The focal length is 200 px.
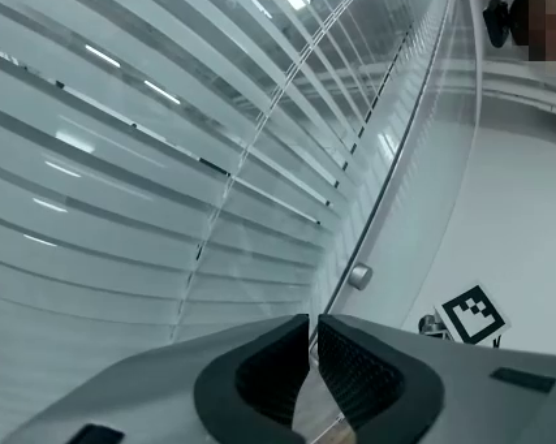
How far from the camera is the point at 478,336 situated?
111 millimetres

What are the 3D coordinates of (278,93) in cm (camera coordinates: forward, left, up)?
(13.2, 0.3, 9.6)

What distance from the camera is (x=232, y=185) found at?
0.454ft

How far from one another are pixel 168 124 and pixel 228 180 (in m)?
0.052

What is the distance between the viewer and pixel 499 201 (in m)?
0.816

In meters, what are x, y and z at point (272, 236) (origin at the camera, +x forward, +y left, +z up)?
(0.176, 0.005, -0.013)

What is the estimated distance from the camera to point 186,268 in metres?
0.136

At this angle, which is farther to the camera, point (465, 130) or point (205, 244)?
point (465, 130)

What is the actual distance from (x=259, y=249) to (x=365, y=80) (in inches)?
8.71

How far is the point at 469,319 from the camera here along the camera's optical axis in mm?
126

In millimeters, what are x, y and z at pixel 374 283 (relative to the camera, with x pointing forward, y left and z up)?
(406, -219, -145)

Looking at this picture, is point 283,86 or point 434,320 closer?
point 283,86

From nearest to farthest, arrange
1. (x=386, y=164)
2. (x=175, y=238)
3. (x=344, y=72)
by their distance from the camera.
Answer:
(x=175, y=238)
(x=344, y=72)
(x=386, y=164)

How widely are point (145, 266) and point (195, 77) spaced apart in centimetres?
11.9

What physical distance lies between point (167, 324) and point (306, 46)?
0.812ft

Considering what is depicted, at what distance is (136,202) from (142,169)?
19 millimetres

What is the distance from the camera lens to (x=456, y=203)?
0.959 metres

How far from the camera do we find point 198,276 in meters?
0.144

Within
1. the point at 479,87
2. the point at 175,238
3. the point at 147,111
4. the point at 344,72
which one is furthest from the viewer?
the point at 479,87

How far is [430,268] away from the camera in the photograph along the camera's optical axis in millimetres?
948

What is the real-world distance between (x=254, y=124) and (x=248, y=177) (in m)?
0.038

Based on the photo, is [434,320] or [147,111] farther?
[434,320]

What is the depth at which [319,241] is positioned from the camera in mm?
221
